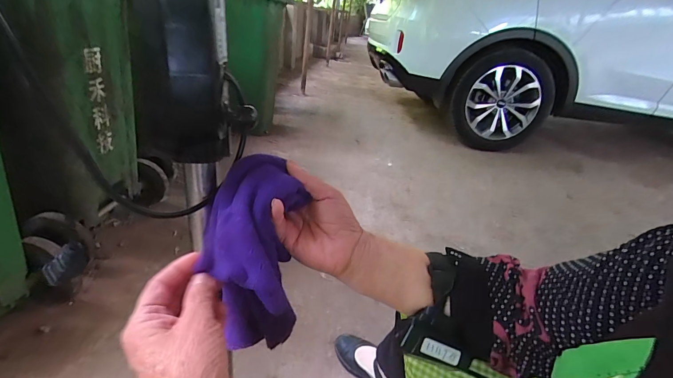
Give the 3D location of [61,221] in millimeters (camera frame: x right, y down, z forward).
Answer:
(-782, 92, 991)

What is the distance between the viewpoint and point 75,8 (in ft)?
2.892

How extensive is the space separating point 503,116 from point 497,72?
1.058ft

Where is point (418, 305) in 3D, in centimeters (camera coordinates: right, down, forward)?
(8.1, 11.5, 34.2)

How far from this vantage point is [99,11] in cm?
91.3

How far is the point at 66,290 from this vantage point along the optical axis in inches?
37.33

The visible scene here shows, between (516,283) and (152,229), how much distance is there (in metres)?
1.324

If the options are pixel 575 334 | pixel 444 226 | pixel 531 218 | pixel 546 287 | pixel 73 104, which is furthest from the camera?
pixel 531 218

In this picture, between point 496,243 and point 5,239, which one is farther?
point 496,243

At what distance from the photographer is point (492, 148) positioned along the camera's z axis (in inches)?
104.86

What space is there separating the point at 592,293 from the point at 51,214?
1232 mm

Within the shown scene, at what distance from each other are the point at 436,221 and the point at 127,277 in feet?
4.246

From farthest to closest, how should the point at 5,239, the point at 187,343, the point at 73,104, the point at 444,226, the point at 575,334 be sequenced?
the point at 444,226 → the point at 73,104 → the point at 5,239 → the point at 575,334 → the point at 187,343

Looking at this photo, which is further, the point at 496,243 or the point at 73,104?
the point at 496,243

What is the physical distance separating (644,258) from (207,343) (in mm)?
319

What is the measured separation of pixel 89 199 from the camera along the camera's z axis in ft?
3.693

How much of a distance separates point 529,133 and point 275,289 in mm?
2781

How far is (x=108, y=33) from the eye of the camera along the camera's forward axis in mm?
968

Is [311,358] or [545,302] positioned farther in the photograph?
[311,358]

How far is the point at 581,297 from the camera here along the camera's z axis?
0.936 feet

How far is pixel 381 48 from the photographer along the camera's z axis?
2720 mm

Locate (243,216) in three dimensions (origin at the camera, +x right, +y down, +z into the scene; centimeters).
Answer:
(-7.8, 2.4, 29.5)

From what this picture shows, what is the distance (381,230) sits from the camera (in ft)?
5.216
